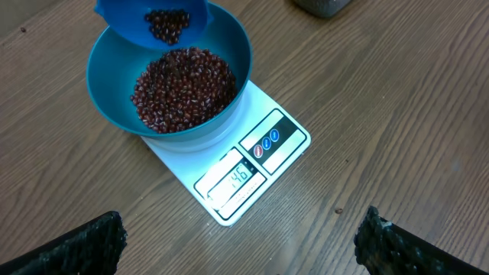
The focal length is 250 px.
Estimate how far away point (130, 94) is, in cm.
29.7
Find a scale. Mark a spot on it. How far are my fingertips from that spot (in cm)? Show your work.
Where the fingertips would meet: at (243, 226), depth ≈ 9.5 cm
Scale: at (226, 164), depth ≈ 29.3 cm
Ahead = object depth − fingertip depth = 29.3 − 9.5 = 19.8 cm
Right of the fingertips ≈ -2.2 cm
Down from the fingertips ≈ -0.3 cm
Total distance = √(ahead² + right² + down²) = √(19.8² + (-2.2)² + (-0.3)²) = 19.9 cm
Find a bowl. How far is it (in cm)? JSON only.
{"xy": [119, 59], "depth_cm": 28.4}
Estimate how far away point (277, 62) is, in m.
0.365
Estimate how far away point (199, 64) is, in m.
0.307
